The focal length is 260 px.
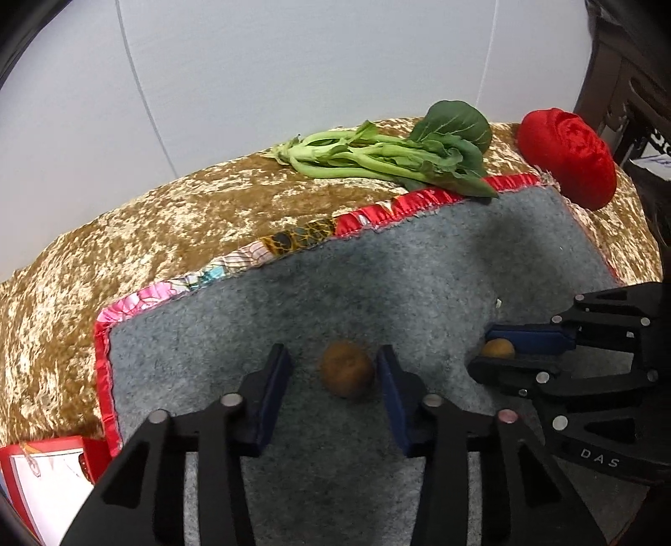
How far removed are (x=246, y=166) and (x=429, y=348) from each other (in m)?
0.184

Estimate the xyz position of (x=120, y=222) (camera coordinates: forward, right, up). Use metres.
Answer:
(0.156, -0.175, 0.050)

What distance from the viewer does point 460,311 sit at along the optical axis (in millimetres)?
121

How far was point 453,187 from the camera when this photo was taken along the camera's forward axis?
0.477 feet

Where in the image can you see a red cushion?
(566, 156)

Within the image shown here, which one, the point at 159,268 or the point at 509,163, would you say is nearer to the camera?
the point at 159,268

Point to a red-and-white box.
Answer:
[46, 483]

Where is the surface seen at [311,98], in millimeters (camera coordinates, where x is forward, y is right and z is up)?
(176, -18, 154)

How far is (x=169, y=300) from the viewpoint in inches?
4.62

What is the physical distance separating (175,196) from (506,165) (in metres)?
0.306

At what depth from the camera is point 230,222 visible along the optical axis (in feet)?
0.499

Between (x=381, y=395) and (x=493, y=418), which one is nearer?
(x=493, y=418)

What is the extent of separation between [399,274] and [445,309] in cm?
3.0

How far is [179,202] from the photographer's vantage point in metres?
0.164

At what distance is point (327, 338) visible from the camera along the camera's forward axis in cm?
11.4

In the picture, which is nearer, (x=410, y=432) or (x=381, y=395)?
(x=410, y=432)

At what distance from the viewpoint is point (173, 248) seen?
5.62 inches

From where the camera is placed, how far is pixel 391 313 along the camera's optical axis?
12.1cm

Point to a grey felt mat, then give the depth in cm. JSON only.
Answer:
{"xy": [294, 303], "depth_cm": 12.0}

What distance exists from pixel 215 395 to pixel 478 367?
12.0 cm

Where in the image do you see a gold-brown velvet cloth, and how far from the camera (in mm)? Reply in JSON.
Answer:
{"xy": [168, 219], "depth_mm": 156}
